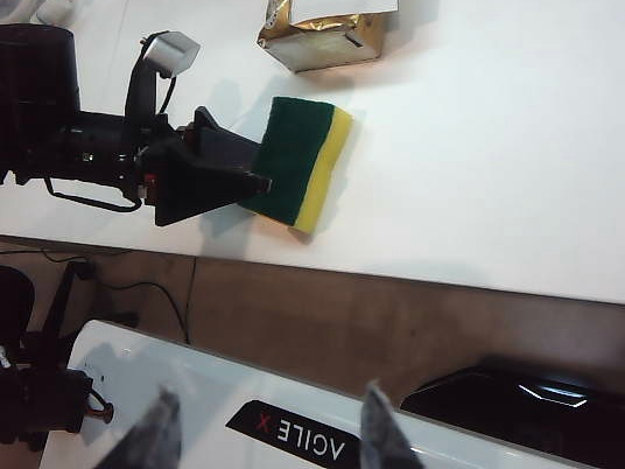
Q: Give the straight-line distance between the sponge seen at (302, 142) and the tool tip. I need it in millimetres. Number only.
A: 342
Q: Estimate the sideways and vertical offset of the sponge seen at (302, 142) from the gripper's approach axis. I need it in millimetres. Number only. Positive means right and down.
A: (-15, 112)
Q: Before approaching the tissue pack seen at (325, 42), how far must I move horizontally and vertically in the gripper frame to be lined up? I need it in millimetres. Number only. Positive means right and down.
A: (3, 42)
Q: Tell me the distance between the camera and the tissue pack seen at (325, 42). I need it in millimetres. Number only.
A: 428
